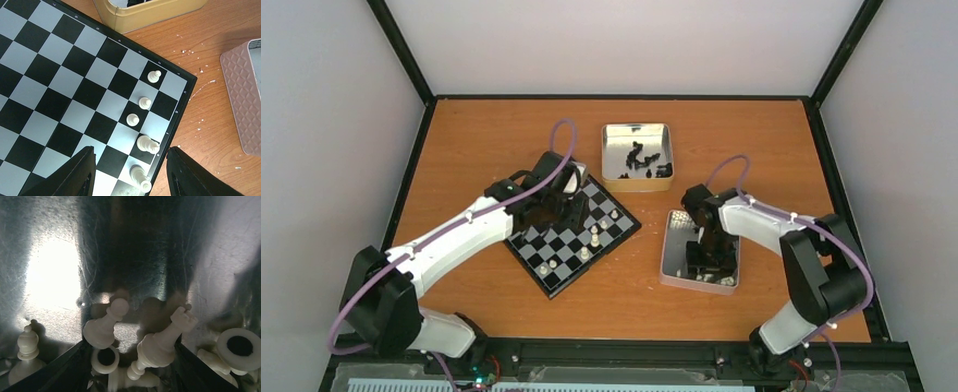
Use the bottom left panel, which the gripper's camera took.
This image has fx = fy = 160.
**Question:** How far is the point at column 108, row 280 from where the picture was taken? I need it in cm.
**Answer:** 7.1 cm

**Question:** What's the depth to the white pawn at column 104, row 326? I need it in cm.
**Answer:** 7.9 cm

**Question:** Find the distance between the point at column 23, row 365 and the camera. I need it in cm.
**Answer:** 8.9 cm

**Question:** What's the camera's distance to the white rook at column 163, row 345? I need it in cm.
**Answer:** 7.8 cm

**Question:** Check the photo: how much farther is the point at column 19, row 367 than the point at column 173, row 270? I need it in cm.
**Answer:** 2.3 cm

